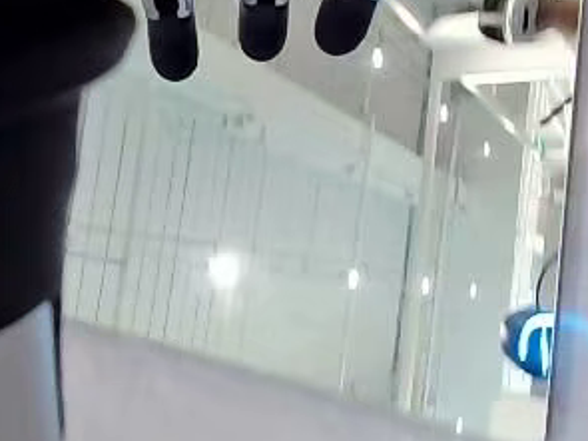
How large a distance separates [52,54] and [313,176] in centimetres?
49.1

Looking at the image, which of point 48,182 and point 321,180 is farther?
point 321,180

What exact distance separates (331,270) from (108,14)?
0.474 meters

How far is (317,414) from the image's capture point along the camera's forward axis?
516 mm

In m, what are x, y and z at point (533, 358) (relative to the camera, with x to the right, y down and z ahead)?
(0.159, 0.093, 0.446)

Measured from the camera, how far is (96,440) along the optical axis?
2.067ft

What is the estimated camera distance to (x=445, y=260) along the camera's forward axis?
0.483 meters

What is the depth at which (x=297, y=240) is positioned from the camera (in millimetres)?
548

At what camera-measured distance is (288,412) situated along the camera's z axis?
0.529 m

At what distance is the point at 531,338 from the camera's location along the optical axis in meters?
0.448

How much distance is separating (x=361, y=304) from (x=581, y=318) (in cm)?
15.2

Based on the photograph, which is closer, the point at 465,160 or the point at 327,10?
the point at 327,10

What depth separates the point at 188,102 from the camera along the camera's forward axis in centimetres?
63.1

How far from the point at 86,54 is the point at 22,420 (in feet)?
0.231

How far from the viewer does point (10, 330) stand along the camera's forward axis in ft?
0.294

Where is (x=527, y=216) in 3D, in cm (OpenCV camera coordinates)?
(16.2, -0.4, 46.0)

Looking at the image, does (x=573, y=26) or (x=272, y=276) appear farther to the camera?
(x=272, y=276)

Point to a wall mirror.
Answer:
(371,198)
